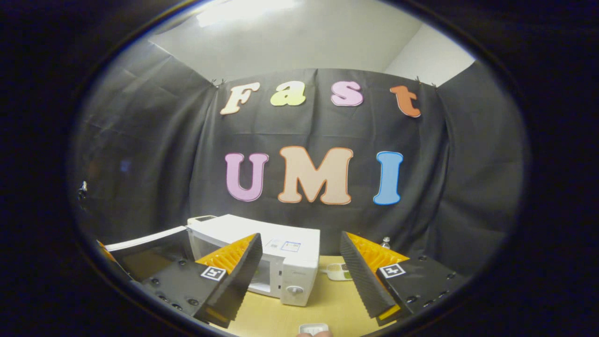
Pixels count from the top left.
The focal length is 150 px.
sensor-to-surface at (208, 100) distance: 924 mm.
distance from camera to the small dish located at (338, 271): 536 mm.
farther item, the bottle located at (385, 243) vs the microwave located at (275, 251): The bottle.
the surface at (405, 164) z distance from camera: 670 mm.
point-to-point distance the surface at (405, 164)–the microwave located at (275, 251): 772 mm.
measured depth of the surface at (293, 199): 765 mm.
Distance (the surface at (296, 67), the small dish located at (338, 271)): 2008 mm.
